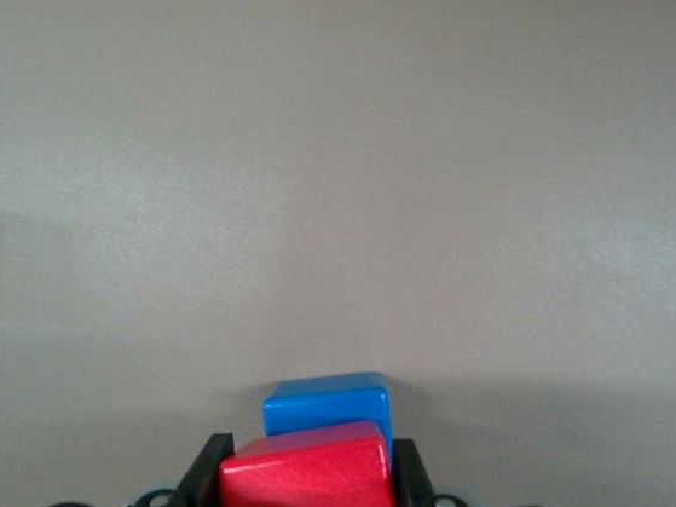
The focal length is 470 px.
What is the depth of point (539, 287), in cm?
23.1
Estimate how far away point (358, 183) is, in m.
0.232
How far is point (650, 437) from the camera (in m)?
0.229
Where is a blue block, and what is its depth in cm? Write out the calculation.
Location: (313, 402)
Edges: (264, 417), (390, 417)
Span in the image = 390 - 264 = 126 px
Physical span ~ 4.9 cm
Distance = focal length * physical span / span in the image = 470 * 4.9 / 126 = 18.3 cm
